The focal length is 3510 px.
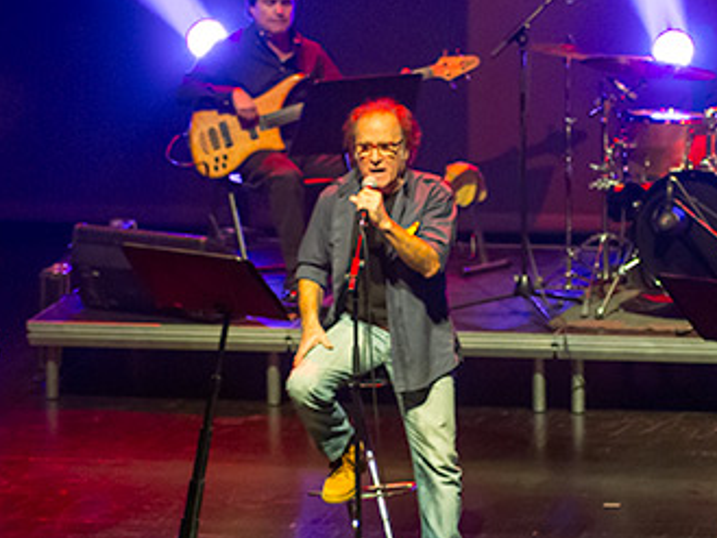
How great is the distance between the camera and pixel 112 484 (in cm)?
1407

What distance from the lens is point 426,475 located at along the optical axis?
36.5 ft

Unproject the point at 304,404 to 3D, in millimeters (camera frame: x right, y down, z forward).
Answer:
(-175, 434, 11279)

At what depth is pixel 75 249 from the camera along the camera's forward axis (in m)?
17.8

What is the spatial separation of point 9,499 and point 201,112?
17.5ft

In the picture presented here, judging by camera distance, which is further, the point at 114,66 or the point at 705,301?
the point at 114,66

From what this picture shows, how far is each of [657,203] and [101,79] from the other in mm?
9197

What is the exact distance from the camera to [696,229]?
17275mm

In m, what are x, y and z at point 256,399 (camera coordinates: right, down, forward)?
(-0.50, 0.63, 17.03)

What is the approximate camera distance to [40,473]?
14373mm

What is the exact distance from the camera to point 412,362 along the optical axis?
11051mm

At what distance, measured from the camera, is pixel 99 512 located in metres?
13.3

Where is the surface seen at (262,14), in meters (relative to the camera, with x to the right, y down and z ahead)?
(-0.50, -1.33, 18.31)

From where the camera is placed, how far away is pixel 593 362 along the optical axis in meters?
17.6

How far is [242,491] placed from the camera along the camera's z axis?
13860 mm

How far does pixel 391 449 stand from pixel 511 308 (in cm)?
269

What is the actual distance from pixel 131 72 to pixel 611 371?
353 inches

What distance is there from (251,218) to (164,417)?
7154 millimetres

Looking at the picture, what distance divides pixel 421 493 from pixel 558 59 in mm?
12811

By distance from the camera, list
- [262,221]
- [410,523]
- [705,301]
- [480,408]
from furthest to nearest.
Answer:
[262,221], [480,408], [410,523], [705,301]

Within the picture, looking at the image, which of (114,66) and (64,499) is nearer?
(64,499)

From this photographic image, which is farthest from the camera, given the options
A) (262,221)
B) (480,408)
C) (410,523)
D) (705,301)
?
(262,221)

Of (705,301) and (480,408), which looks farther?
(480,408)
